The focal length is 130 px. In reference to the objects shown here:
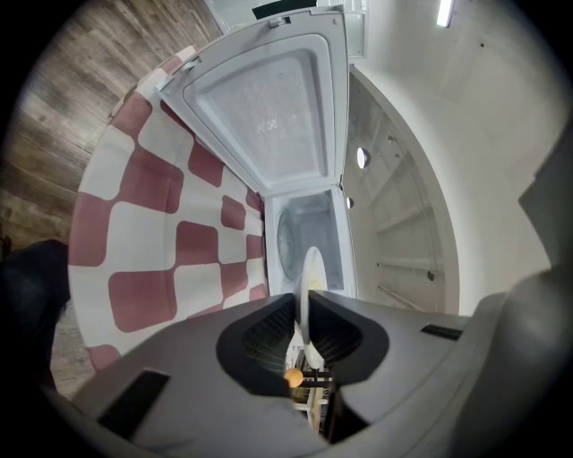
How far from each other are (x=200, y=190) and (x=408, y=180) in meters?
3.654

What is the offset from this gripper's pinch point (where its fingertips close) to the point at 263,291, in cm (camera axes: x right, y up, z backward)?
(-9.3, -13.0, -24.8)

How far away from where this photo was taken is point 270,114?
0.164 m

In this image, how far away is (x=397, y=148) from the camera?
93.73 inches

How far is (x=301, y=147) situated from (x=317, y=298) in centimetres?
25.1

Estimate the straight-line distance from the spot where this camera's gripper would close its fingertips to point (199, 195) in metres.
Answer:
0.211

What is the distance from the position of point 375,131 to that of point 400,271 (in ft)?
13.175

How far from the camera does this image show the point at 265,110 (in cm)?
15.5

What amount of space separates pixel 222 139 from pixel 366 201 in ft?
17.773

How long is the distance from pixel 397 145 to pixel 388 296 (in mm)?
4753

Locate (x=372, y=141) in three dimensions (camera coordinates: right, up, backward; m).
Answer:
(2.246, 2.453, -3.183)

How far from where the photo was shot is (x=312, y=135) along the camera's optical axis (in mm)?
208

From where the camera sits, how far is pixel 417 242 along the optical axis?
246.4 cm

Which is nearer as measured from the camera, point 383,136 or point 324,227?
point 324,227

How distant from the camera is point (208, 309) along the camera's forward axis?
177 millimetres

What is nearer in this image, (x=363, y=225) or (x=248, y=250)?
(x=248, y=250)

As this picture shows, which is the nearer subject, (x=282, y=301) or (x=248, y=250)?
(x=282, y=301)

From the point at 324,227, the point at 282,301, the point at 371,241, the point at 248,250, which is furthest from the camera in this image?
the point at 371,241

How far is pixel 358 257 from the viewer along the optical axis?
4786 millimetres

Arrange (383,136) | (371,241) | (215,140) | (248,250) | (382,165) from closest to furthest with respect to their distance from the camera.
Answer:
(215,140) < (248,250) < (383,136) < (382,165) < (371,241)

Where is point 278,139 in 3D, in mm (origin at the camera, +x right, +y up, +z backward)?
(-26, 155, -215)

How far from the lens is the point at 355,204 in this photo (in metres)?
4.812

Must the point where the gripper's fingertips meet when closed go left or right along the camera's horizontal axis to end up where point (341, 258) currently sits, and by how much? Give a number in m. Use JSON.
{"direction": "right", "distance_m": 0.114}

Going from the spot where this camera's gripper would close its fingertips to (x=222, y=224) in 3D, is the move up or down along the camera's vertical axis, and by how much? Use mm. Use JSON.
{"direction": "up", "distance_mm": 57}

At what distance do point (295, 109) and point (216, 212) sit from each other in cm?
21.7

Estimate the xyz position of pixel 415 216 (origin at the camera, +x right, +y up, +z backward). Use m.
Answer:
(2.774, 0.227, -2.449)

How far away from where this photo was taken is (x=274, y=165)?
0.925 ft
